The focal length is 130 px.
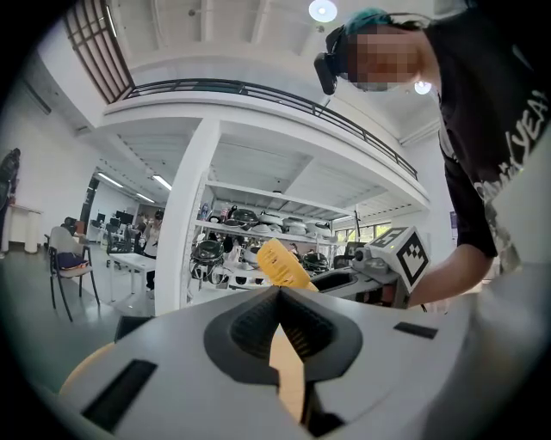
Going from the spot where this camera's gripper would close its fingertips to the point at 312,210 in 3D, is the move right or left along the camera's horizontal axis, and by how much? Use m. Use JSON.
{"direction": "right", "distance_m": 0.479}

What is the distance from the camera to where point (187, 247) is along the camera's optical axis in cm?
106.6

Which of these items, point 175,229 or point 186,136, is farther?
point 186,136

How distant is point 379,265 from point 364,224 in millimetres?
5962

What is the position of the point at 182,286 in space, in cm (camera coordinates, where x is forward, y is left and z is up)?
(99.5, 90.7, -62.2)

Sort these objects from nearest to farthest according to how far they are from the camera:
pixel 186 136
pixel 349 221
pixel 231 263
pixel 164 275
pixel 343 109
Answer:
pixel 164 275
pixel 231 263
pixel 186 136
pixel 343 109
pixel 349 221

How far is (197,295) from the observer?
4.244ft

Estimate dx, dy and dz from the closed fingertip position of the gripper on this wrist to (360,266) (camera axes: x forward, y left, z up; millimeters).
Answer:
(81, -130, -23)

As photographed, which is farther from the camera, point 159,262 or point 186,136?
point 186,136

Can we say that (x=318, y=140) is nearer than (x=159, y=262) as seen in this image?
No

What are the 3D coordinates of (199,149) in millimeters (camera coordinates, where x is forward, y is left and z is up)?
(1120, 806, 736)

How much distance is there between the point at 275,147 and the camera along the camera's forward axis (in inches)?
77.78

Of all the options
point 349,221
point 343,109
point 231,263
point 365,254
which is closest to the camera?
point 365,254

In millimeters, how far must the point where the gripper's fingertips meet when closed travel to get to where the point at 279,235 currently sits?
1230

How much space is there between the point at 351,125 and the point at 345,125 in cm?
24.5

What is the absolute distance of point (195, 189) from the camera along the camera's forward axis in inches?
44.89

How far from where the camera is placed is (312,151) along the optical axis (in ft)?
5.420

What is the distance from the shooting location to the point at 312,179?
276.0 cm

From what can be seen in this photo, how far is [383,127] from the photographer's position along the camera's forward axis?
295.7cm

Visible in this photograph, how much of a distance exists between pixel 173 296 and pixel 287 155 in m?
2.473

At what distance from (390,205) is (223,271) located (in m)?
4.943

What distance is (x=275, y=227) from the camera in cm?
140.4

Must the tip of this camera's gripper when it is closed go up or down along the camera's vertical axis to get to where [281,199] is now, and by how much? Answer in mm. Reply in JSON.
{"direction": "up", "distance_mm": 305}

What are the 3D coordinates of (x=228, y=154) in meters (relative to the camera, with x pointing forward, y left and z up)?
(2.186, 0.918, 1.256)

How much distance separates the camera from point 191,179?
1067mm

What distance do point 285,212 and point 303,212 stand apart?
11.22 inches

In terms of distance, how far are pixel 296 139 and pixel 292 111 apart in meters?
0.418
